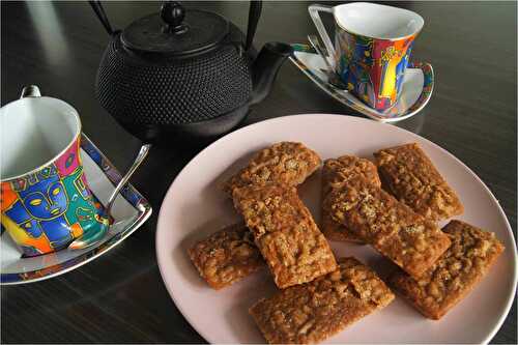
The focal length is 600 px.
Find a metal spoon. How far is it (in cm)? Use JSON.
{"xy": [108, 208], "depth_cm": 51.9}
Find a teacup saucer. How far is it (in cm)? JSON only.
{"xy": [394, 114], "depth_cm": 62.3}
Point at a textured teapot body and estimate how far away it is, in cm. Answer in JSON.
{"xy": [173, 84], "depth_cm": 52.3}
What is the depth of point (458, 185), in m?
0.529
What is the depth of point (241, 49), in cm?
55.7
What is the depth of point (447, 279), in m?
0.460
